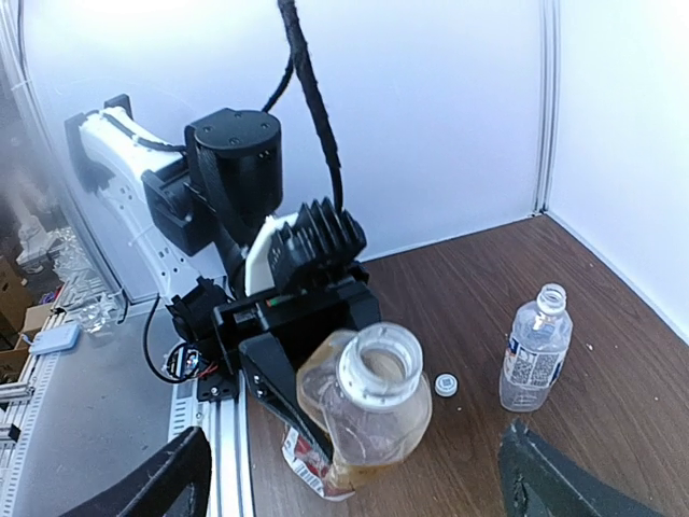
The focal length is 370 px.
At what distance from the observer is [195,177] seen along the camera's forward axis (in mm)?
248

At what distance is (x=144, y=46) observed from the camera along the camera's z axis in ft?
1.52

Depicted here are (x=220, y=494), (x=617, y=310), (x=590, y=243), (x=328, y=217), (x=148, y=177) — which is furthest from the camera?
(x=590, y=243)

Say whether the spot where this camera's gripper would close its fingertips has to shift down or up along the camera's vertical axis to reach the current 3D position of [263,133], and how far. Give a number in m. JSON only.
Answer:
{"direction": "up", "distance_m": 0.130}

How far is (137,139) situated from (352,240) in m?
0.30

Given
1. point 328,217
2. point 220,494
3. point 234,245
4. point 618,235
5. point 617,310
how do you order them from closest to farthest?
point 328,217 → point 234,245 → point 220,494 → point 617,310 → point 618,235

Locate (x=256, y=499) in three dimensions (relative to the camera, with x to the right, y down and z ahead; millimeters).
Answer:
(-116, 302, 376)

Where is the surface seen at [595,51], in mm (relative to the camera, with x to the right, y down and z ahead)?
(463, -386, 503)

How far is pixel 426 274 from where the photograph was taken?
675mm

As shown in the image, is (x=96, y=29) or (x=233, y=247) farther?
(x=96, y=29)

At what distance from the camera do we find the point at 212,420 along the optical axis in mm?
474

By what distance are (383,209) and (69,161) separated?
63.1cm

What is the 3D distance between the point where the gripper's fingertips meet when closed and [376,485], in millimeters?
363

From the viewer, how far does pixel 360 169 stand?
682mm

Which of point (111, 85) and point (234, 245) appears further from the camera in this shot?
point (111, 85)

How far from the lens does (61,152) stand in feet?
1.66

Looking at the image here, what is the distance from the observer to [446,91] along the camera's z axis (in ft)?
2.08

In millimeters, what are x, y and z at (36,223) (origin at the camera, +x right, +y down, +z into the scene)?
(-1091, -114, 942)

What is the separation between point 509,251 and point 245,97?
0.57 m

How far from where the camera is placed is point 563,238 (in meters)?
0.69

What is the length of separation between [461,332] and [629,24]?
1.999 ft

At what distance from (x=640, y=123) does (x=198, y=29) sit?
0.76 metres

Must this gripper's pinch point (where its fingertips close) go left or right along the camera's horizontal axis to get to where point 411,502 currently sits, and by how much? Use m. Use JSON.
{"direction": "right", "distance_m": 0.070}

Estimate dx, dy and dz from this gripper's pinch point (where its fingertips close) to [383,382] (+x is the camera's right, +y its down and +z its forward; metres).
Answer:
(0.010, -0.010, 0.031)

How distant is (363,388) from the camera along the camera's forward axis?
125 millimetres

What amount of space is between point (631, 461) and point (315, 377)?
45.2 cm
